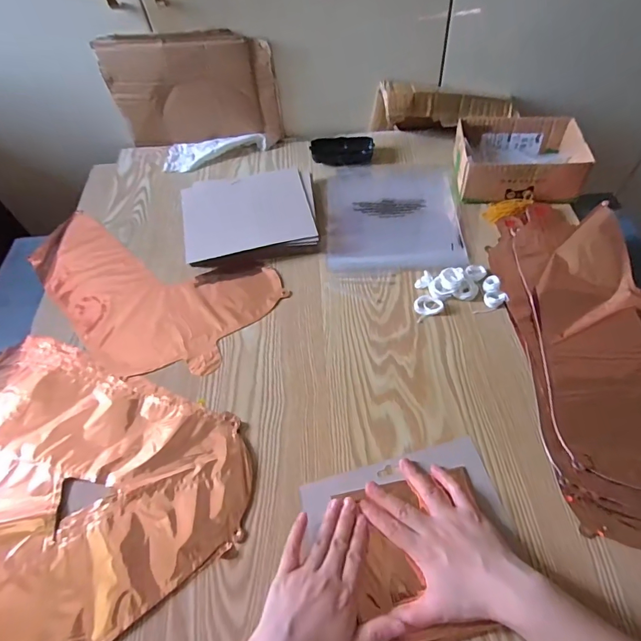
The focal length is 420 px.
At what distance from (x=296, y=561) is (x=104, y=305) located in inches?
17.24

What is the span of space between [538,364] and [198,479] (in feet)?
1.353

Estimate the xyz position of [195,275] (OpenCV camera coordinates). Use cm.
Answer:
(-18.3, -6.7, 62.8)

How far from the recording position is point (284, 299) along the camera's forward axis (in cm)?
58.2

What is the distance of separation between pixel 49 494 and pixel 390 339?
41.8cm

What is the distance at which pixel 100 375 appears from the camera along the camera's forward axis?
53.6 cm

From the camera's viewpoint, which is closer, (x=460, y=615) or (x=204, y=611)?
(x=460, y=615)

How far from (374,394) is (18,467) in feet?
1.334

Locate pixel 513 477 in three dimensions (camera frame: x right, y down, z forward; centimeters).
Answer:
(20.3, 16.5, 42.4)

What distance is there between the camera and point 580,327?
0.508 metres

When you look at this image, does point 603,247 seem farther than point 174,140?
No

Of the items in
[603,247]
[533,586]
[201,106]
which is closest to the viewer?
[533,586]

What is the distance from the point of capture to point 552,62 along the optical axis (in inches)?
30.24

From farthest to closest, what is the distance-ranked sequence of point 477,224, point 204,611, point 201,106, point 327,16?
point 201,106 → point 327,16 → point 477,224 → point 204,611

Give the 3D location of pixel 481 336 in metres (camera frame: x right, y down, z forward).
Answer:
(0.208, 0.021, 0.525)

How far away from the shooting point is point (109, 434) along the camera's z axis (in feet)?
1.592

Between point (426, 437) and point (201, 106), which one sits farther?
point (201, 106)

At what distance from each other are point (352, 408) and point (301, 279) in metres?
0.208

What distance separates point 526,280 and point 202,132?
63.6cm

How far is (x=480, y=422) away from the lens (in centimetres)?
46.0

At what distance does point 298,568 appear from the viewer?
0.374 m

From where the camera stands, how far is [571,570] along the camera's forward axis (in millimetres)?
372

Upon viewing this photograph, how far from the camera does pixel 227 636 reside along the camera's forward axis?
0.368m
